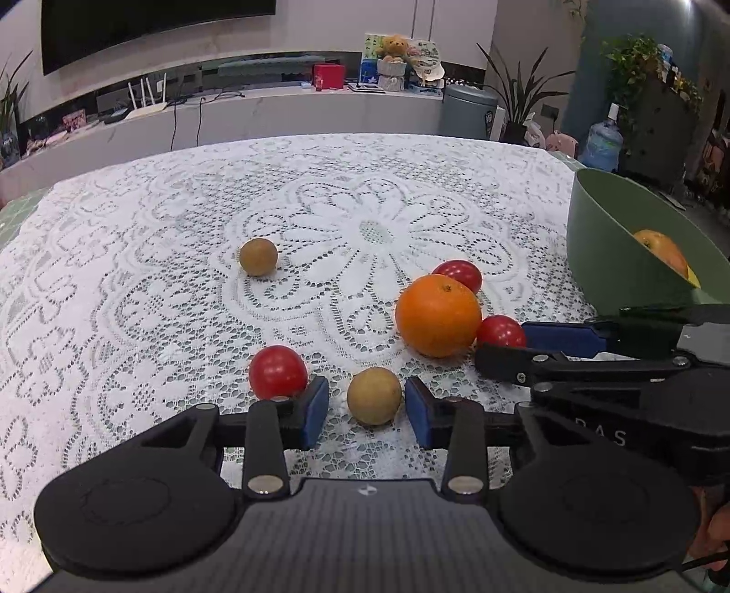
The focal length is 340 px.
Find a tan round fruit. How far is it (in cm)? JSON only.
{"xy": [373, 392], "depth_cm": 14.9}
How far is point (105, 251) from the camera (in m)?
0.240
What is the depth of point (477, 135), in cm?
135.3
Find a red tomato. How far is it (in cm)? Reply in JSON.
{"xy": [277, 371], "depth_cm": 15.0}
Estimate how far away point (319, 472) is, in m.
0.139
